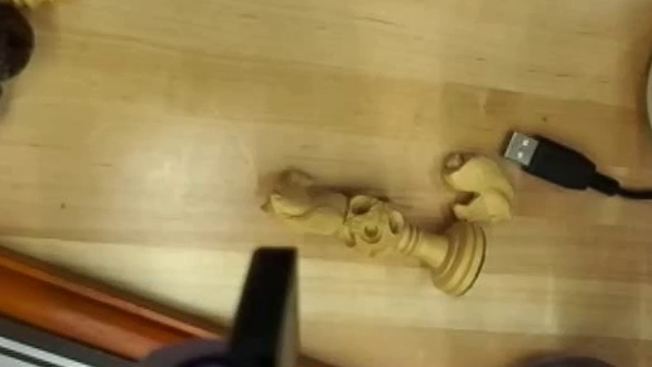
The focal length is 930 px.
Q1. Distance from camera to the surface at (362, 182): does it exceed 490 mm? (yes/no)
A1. no

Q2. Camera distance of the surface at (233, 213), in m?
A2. From the lens, the surface at (233, 213) is about 0.363 m away.

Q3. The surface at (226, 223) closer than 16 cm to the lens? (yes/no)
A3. no

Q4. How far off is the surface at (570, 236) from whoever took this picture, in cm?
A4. The surface at (570, 236) appears at a camera distance of 39.9 cm.

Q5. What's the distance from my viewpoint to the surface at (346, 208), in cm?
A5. Looking through the camera, the surface at (346, 208) is about 35.3 cm away.

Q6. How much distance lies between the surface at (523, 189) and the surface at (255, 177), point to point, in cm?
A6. The distance of the surface at (523, 189) from the surface at (255, 177) is about 11.6 cm.

